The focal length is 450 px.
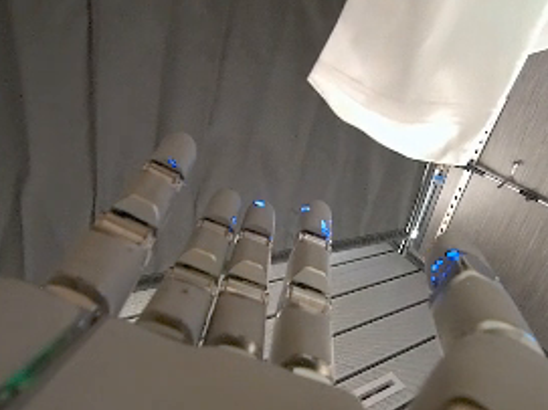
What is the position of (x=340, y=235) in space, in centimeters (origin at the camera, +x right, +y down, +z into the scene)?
(15.8, 6.7, 104.0)

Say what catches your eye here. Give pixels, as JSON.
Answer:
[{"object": "tissue", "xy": [449, 27]}]

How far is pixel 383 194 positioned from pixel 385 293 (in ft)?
4.330

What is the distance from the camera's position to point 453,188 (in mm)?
2156

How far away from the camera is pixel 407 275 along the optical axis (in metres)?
2.422

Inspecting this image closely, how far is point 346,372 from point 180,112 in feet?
4.524

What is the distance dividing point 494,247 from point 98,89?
1879mm

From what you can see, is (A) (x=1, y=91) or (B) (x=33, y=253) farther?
(B) (x=33, y=253)

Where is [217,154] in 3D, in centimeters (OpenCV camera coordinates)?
(-9.2, -7.6, 77.4)

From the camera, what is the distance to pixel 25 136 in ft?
2.009

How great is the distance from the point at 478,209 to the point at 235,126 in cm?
163.1

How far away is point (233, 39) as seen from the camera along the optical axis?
704 millimetres

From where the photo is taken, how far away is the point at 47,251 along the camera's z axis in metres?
0.694

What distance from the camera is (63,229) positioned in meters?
0.691

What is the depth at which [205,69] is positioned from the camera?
0.702 metres

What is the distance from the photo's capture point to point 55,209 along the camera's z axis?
673 millimetres

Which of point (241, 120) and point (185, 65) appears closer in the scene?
point (185, 65)

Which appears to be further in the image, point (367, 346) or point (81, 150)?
point (367, 346)
